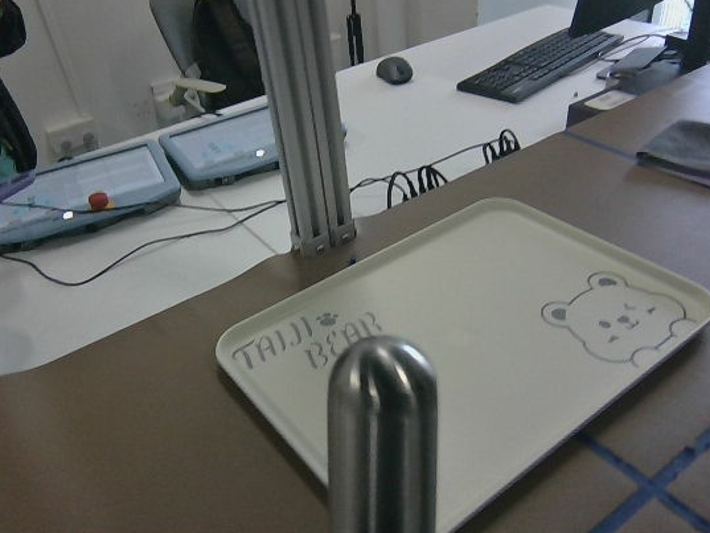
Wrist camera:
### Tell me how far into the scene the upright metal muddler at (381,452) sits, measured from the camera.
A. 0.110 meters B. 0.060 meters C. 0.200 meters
A

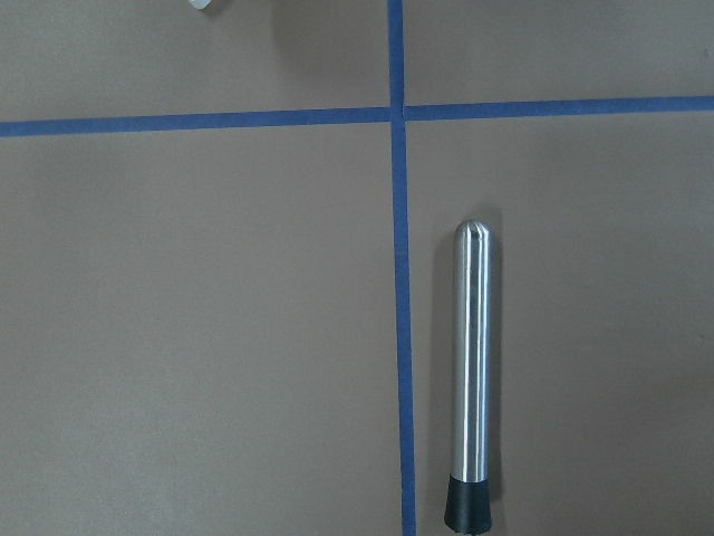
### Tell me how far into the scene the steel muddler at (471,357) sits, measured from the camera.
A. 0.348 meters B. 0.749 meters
A

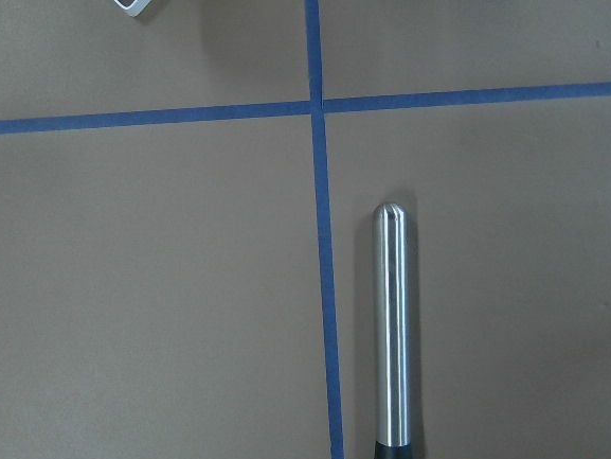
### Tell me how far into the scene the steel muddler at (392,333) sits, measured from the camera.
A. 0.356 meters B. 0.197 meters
A

